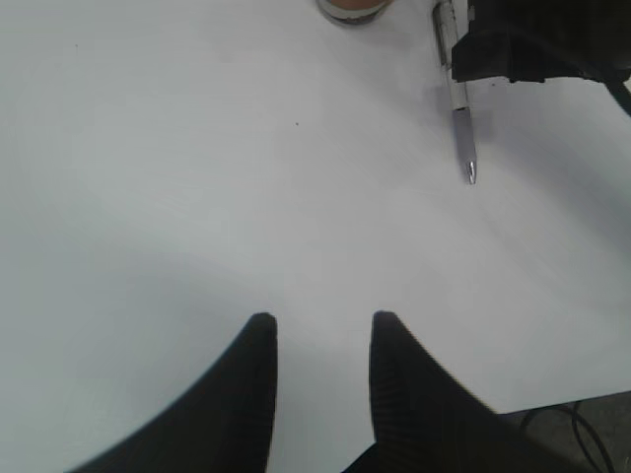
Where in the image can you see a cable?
(578, 417)

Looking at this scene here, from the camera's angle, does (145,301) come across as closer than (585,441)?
Yes

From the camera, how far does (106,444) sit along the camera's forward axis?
0.294m

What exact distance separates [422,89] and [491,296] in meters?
0.160

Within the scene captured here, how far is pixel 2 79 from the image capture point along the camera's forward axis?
293mm

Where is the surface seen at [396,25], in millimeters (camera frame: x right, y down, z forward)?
(59, -142, 355)

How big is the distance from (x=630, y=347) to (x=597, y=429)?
0.224 feet

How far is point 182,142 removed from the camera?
0.315 metres

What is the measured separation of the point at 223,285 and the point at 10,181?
5.49 inches

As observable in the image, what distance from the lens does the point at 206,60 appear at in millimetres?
322

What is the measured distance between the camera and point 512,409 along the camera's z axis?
0.357 meters

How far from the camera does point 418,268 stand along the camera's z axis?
34.6 cm

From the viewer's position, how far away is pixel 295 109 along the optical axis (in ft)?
1.094

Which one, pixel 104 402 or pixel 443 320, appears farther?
pixel 443 320

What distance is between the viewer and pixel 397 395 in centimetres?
8.9

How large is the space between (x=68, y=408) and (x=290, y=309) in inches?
5.63

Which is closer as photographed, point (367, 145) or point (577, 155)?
point (367, 145)

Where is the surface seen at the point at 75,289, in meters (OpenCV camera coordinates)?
(-0.145, 0.041, 0.294)
